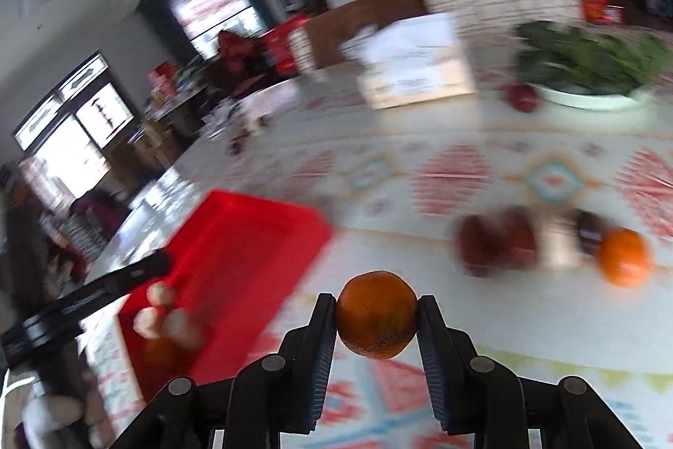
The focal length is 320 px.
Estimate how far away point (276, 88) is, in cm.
84.3
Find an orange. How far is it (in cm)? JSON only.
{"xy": [376, 306], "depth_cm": 11.6}
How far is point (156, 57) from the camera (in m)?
4.023
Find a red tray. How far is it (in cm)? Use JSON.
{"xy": [242, 252], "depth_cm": 32.7}
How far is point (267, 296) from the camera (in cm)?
23.6
